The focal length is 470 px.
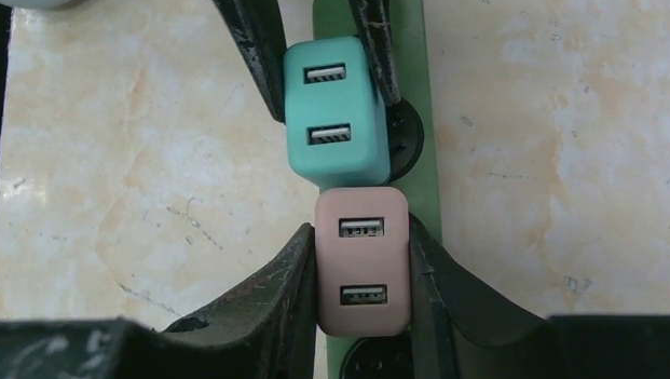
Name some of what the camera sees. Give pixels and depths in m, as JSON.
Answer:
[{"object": "pink plug", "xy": [361, 259], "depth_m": 0.126}]

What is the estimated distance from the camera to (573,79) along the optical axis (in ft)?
0.672

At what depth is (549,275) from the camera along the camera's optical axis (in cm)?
19.9

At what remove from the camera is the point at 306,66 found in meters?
0.135

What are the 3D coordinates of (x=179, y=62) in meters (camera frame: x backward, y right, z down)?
(-0.228, -0.074, -0.061)

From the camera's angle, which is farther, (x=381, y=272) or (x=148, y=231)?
(x=148, y=231)

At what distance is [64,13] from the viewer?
23.7 centimetres

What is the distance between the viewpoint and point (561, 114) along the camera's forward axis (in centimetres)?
20.4

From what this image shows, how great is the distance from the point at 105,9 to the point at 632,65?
255mm

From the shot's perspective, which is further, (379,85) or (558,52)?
(558,52)

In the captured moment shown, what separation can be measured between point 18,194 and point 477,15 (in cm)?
23.1

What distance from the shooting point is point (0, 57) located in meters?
0.239

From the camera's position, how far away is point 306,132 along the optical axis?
0.133 meters

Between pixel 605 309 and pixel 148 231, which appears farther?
pixel 148 231

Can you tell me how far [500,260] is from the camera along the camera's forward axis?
202mm

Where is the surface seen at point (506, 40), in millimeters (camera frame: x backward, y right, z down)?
(-210, 81, -70)

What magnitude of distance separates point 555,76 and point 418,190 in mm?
93

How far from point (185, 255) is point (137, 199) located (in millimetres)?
35
